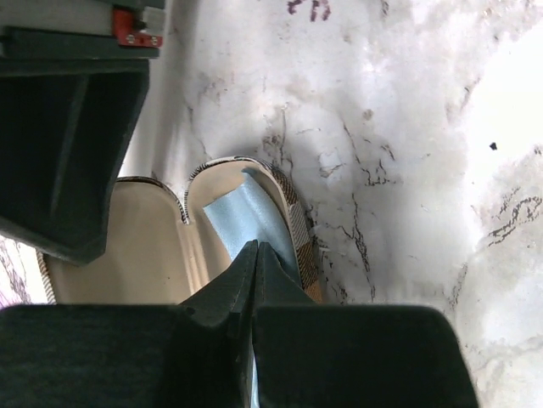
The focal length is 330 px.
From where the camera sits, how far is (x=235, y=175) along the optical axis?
0.147 m

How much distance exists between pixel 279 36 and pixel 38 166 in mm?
101

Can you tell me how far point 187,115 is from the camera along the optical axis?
0.550 feet

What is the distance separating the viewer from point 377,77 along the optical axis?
0.406 ft

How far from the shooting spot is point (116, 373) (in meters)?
0.029

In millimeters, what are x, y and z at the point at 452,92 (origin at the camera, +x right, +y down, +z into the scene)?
(62, -40, 114)

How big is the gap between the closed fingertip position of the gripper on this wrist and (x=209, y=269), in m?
0.033

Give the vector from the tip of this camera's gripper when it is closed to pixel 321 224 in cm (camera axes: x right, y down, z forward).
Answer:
(2.8, -1.1, -0.1)

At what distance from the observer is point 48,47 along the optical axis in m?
0.064

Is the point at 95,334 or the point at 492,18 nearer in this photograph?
the point at 95,334

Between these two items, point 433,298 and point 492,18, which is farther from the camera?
point 433,298

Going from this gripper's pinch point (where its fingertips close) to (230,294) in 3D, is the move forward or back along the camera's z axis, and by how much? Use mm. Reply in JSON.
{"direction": "back", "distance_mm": 62}

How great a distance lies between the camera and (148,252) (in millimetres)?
151

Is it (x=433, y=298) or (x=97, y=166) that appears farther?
(x=433, y=298)

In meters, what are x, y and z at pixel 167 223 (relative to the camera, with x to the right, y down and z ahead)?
(-0.050, 0.007, 0.156)

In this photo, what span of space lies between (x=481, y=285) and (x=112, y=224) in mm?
147

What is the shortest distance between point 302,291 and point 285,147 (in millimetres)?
76

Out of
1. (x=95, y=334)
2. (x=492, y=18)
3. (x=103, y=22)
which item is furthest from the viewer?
(x=492, y=18)

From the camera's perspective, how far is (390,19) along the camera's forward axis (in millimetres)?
117

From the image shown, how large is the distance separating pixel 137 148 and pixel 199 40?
7.1cm

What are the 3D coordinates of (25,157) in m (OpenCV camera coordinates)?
(-0.066, -0.013, 0.087)

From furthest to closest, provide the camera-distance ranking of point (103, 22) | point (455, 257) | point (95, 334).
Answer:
point (455, 257)
point (103, 22)
point (95, 334)

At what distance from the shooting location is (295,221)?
0.139 m

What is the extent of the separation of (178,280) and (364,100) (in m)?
0.118

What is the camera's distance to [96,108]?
10.1 cm

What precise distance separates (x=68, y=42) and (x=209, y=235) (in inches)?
4.26

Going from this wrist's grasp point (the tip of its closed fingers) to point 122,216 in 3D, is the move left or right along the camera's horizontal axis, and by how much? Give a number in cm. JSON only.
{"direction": "left", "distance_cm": 5.8}
